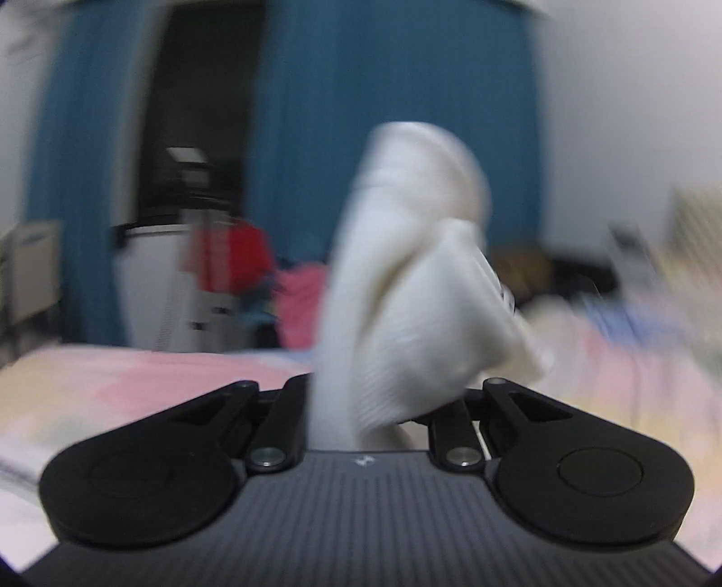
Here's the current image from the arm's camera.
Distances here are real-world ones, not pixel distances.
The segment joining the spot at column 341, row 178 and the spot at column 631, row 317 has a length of 1.30 m.
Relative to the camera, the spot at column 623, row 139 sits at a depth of 1.09 m.
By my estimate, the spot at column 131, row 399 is 0.37 m from the camera.
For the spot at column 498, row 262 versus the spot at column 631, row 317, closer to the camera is the spot at column 631, row 317.
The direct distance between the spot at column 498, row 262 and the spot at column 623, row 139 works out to 0.88 m.
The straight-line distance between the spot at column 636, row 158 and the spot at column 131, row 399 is 1.82 m.
